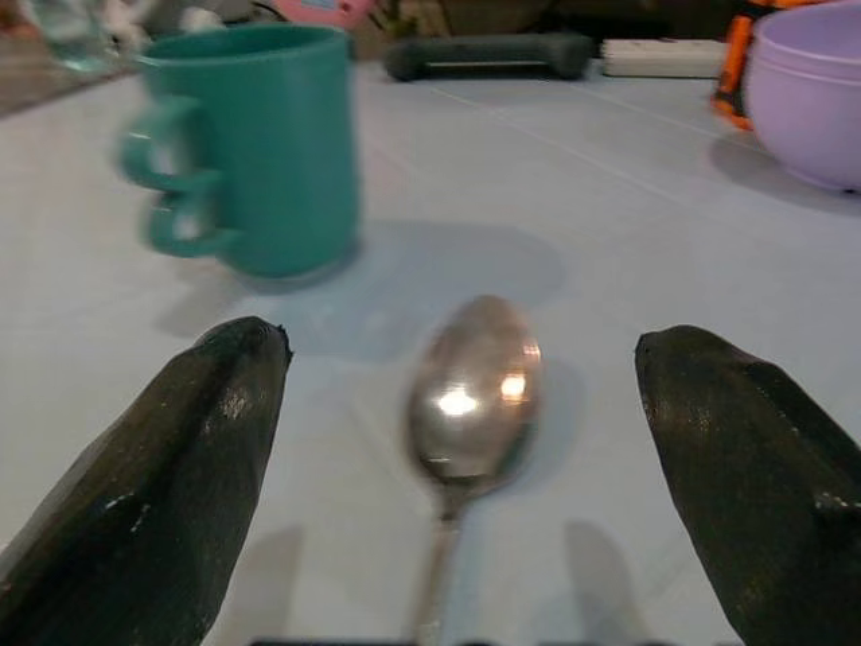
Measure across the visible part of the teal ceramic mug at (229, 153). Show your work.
Actual span ≈ 8.8 cm
Endpoints: (117, 161), (354, 145)
Span in the image = √((354 - 117)² + (161 - 145)²) = 238 px
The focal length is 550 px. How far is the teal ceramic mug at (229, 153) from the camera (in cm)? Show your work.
Depth = focal length · actual span / span in the image = 550 · 8.8 / 238 = 20.3 cm
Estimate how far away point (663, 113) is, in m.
0.41
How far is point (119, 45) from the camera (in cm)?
68.4
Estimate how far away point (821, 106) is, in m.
0.27
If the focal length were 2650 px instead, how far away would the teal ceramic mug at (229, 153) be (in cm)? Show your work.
Depth = focal length · actual span / span in the image = 2650 · 8.8 / 238 = 98.0 cm
